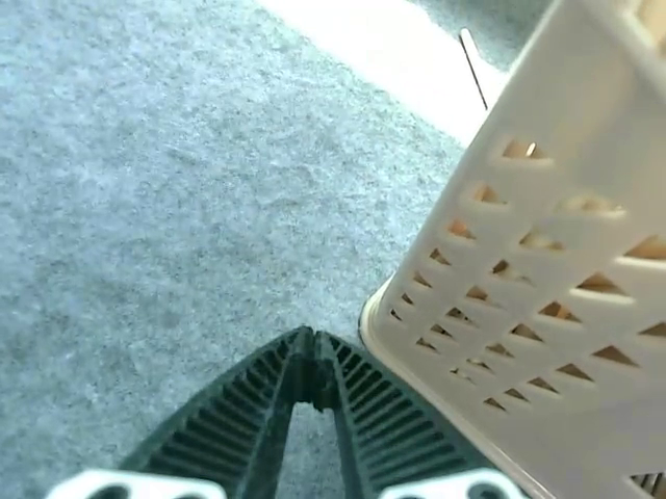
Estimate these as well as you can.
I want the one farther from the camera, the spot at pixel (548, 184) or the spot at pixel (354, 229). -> spot at pixel (354, 229)
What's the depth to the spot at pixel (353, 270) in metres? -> 0.219
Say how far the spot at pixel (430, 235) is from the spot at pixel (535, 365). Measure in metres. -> 0.048
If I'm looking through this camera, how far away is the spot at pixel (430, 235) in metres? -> 0.133
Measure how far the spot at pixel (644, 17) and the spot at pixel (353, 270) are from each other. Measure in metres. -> 0.164
